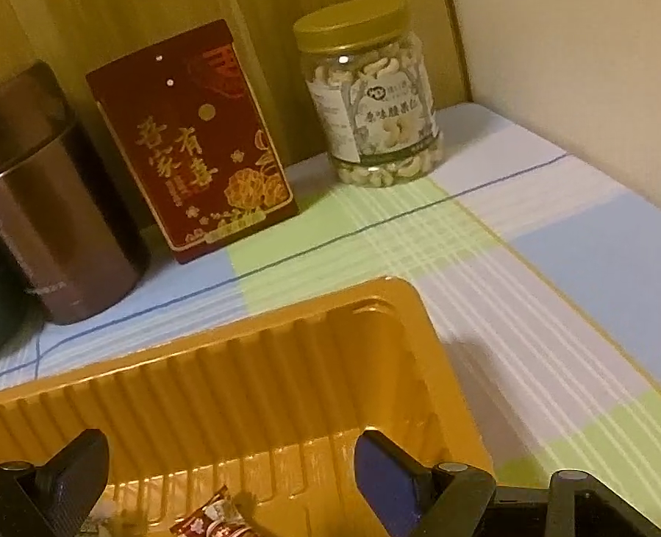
Give me the range from the camera to the point at column 568, row 257. [inches] Return JSON.

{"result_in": 12.7}

Which is farther out, the point at column 588, row 126 or the point at column 288, row 339? Return JSON.

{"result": "point at column 588, row 126"}

Between the point at column 591, row 330 and the point at column 644, row 467, what's closest to the camera? Return JSON.

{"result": "point at column 644, row 467"}

Do you think the point at column 620, row 143 or the point at column 344, row 424 is closer to the camera? Return JSON.

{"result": "point at column 344, row 424"}

